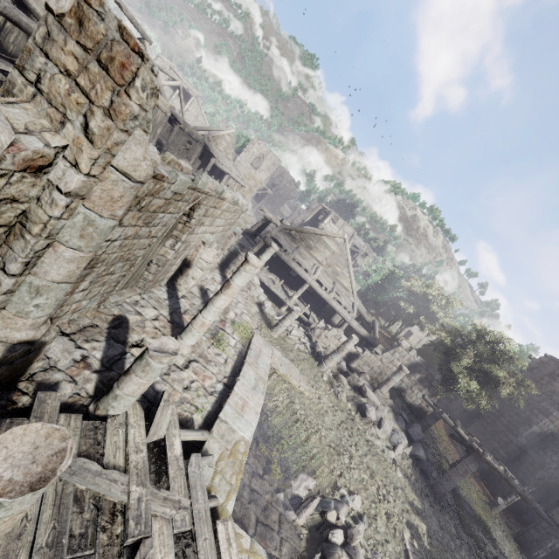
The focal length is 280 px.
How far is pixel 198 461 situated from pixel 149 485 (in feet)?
3.92

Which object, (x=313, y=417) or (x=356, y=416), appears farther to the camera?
(x=356, y=416)

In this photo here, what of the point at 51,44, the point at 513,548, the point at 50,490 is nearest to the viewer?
the point at 51,44

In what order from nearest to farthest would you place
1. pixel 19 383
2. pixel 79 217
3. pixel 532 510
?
pixel 79 217, pixel 19 383, pixel 532 510

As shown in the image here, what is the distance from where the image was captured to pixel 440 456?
17578 millimetres

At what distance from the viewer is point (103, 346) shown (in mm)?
7262

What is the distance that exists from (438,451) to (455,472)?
565 centimetres

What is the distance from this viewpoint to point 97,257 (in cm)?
591

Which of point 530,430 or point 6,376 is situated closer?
point 6,376

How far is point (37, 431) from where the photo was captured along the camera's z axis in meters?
2.07

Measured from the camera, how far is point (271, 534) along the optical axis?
701 centimetres

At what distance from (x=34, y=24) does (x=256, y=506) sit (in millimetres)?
18518

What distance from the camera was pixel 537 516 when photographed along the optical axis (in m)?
19.5

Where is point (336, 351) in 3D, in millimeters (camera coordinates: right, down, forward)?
(3288, 4141, 16062)

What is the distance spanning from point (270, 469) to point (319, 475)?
247 cm

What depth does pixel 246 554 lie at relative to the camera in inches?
222

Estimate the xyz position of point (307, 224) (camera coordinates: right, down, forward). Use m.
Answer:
(4.76, -9.45, 48.41)

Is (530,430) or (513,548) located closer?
(513,548)

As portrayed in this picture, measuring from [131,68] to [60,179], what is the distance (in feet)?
5.00

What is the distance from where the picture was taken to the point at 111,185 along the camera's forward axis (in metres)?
3.70

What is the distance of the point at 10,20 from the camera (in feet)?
33.7

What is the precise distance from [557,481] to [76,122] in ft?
94.3

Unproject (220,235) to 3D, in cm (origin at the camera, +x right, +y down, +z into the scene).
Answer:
(-303, -226, 1434)
